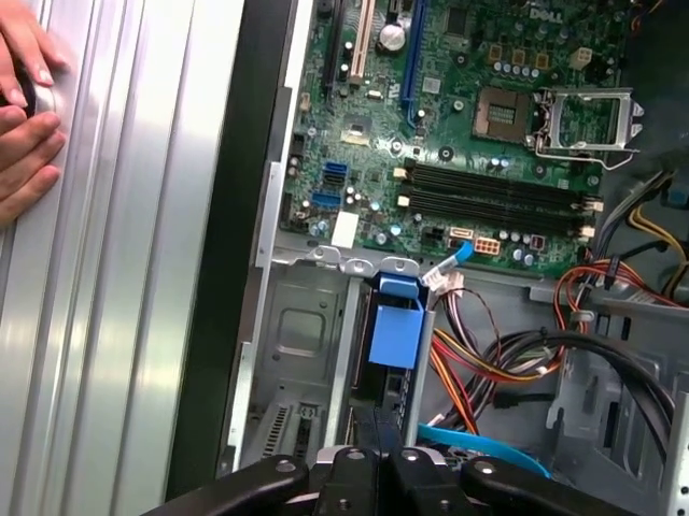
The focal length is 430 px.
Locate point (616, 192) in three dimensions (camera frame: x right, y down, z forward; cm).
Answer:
(22.2, -5.8, 34.5)

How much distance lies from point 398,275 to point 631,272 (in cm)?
20.8

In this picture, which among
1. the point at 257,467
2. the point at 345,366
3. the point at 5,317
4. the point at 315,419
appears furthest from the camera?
the point at 5,317

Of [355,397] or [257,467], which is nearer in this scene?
[257,467]

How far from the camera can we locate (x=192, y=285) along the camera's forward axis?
1.141 ft

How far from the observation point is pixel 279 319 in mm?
344

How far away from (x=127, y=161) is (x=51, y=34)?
11.7 cm

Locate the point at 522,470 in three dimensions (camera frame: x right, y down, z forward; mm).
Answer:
(42, 49, 100)

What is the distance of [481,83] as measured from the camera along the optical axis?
332 millimetres

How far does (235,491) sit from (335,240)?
190 mm

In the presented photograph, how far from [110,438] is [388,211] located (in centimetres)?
29.3

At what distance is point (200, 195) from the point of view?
0.347 metres

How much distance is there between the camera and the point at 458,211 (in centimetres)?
32.6

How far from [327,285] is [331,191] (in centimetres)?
7.5

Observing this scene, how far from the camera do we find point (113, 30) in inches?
13.46

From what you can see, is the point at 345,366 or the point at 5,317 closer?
the point at 345,366

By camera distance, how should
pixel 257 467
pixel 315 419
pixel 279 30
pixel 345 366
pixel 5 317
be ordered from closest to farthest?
pixel 257 467, pixel 279 30, pixel 345 366, pixel 315 419, pixel 5 317

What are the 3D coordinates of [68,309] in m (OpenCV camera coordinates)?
(-0.226, 0.037, 0.345)

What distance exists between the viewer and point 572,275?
32.8cm

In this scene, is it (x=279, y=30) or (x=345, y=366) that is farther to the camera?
(x=345, y=366)

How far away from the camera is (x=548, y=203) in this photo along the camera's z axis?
0.327 metres

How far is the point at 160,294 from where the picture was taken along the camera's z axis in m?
0.347

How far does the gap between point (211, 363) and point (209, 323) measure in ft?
0.055
